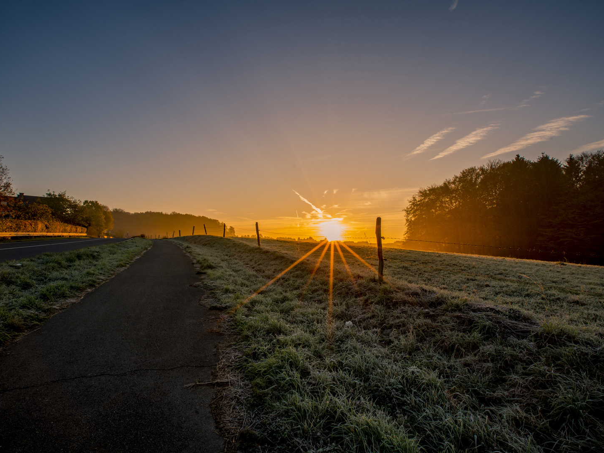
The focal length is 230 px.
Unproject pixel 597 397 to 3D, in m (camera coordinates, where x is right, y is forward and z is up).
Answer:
(3.15, 2.66, -1.84)

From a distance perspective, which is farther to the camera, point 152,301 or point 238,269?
point 238,269

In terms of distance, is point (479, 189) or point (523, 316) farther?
point (479, 189)

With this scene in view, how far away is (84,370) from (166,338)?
120cm

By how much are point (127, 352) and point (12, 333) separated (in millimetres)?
2134

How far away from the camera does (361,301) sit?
19.0 ft

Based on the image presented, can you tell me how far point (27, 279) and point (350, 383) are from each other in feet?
27.3

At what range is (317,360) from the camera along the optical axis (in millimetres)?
3540

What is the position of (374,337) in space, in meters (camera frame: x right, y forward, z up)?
(1.30, 4.26, -2.04)

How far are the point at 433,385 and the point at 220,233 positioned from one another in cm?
5801

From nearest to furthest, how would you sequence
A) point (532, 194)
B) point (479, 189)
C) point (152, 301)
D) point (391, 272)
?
point (152, 301) → point (391, 272) → point (532, 194) → point (479, 189)

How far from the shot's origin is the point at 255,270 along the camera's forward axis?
10122 millimetres

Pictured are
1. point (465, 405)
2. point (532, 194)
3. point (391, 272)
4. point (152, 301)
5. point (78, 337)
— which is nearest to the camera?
point (465, 405)

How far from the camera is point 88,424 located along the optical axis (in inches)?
84.7

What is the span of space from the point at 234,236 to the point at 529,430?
1317 inches

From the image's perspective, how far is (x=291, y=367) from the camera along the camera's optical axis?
132 inches

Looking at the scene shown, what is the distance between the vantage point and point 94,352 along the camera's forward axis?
3.39 m

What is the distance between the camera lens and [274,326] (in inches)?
178

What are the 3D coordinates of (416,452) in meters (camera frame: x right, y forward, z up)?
(1.02, 2.12, -2.04)

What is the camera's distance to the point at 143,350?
3588mm

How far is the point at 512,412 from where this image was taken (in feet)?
8.44

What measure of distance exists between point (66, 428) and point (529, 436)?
4447 mm

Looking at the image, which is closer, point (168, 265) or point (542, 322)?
point (542, 322)
